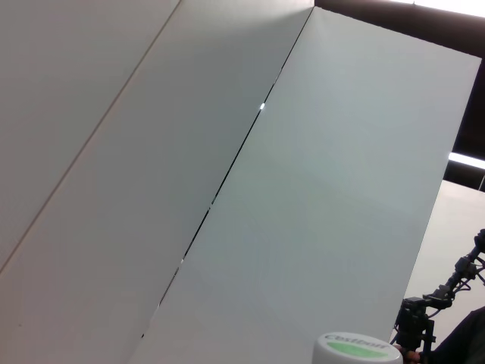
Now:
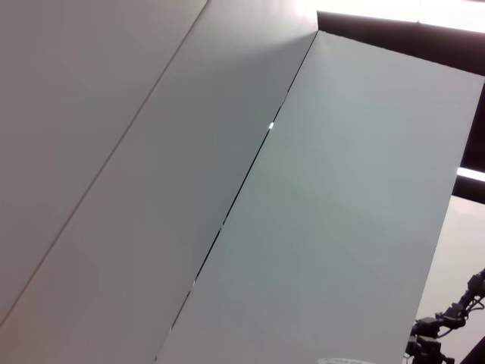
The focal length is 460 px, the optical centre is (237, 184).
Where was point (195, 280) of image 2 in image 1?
[184, 258]
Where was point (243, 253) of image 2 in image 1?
[232, 233]
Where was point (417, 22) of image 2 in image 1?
[413, 4]
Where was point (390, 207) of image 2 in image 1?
[381, 189]
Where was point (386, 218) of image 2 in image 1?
[376, 200]
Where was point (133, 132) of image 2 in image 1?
[120, 105]
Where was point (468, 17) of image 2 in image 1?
[465, 0]
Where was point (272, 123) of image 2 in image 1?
[263, 104]
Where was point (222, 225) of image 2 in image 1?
[211, 205]
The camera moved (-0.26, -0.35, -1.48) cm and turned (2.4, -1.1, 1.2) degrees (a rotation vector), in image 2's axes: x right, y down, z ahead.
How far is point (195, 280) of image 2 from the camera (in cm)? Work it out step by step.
Same point in image 1: (184, 258)
Lens distortion: small
With the camera's turn undone = (184, 258) rotated by (-2.4, 1.1, -1.2) degrees = (194, 279)
Shift in x = 194 − 195 = -1 px, too small to triangulate
Depth ≈ 88.7 cm
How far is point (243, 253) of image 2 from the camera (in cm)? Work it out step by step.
Same point in image 1: (232, 233)
Lens distortion: small
With the camera's turn undone = (232, 233) rotated by (-2.4, 1.1, -1.2) degrees = (242, 253)
Shift in x = 242 − 243 = -1 px, too small to triangulate
Depth ≈ 89.8 cm
